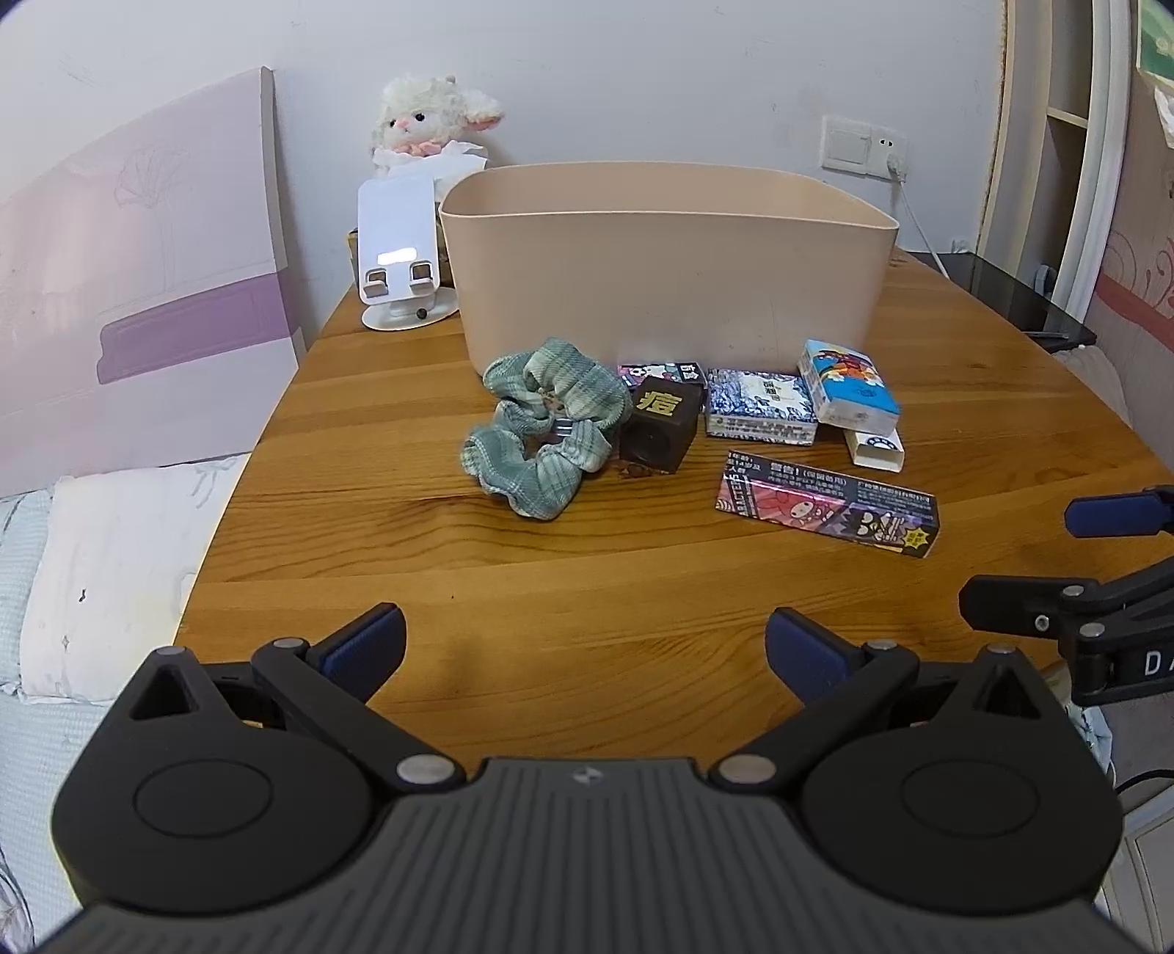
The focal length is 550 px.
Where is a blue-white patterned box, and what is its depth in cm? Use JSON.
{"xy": [752, 405], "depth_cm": 30.1}
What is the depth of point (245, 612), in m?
0.22
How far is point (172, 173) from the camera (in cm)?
49.5
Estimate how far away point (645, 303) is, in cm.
30.6
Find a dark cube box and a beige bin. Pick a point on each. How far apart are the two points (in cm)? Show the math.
Dark cube box: pixel (662, 425), depth ≈ 27.6 cm
Beige bin: pixel (719, 266), depth ≈ 28.8 cm
Gap across the image ≈ 10.0 cm
Depth gap = 28.8 − 27.6 = 1.2 cm
Distance = √(gap across the image² + depth gap²) = √(10.0² + 1.2²) = 10.1 cm
